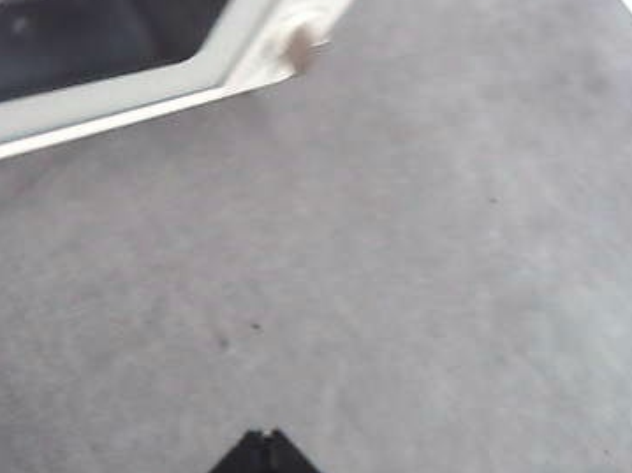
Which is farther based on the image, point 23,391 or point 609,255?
point 609,255

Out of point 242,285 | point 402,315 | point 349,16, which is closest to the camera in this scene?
point 242,285

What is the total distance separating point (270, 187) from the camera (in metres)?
0.514

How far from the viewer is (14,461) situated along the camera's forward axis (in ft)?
1.173

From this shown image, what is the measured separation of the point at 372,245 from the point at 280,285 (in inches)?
3.29

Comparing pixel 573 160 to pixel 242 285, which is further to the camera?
pixel 573 160

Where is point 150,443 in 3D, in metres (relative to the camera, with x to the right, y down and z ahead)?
(-0.084, 0.105, 0.394)

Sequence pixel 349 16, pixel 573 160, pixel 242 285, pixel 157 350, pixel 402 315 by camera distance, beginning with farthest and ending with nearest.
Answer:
pixel 573 160
pixel 349 16
pixel 402 315
pixel 242 285
pixel 157 350

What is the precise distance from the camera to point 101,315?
41.3 centimetres

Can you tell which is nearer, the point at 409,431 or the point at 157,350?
the point at 157,350

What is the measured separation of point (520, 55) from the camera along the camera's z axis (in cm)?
73.0

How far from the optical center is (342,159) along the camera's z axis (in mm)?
560

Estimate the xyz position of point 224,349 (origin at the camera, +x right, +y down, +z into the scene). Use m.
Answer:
(-0.051, 0.063, 0.442)

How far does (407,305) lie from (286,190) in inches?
4.30

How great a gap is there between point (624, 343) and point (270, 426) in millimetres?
319

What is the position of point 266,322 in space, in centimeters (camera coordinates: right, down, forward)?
(-2.9, 5.0, 46.4)

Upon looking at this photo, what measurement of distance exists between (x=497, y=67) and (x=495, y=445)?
1.115 feet

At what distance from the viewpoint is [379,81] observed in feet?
2.028

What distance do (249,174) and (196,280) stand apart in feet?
0.295

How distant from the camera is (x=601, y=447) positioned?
555 mm

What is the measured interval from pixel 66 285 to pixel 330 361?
16.1 centimetres

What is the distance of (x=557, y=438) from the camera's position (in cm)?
53.8

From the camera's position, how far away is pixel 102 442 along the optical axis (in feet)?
1.253
